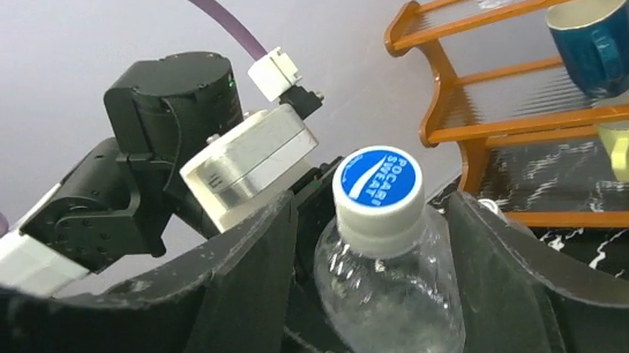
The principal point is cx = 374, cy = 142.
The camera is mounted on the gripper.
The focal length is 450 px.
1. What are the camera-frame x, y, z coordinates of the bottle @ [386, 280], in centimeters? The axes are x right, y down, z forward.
0.4, 5.0, 16.4
